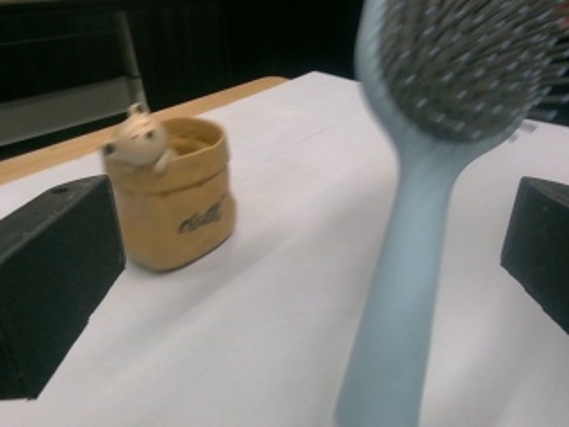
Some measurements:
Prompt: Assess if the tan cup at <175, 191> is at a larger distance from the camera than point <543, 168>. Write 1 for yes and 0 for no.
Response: 0

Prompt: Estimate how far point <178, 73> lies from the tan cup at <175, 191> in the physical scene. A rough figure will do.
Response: ~189 centimetres

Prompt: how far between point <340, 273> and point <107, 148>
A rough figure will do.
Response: ~16 centimetres

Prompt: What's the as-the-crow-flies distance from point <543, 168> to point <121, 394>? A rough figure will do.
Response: ~41 centimetres

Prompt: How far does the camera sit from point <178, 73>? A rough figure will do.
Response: ~193 centimetres

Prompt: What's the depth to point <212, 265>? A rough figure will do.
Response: ~26 centimetres

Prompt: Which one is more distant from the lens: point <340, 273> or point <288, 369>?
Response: Point <340, 273>

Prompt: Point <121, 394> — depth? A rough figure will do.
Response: ~19 centimetres

